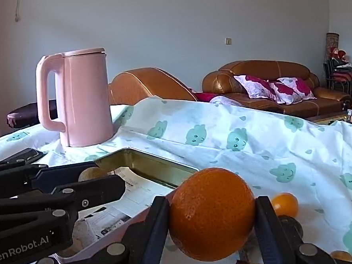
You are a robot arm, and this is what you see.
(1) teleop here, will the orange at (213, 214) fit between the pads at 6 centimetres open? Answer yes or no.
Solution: Yes
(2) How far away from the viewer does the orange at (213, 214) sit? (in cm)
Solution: 10.1 centimetres
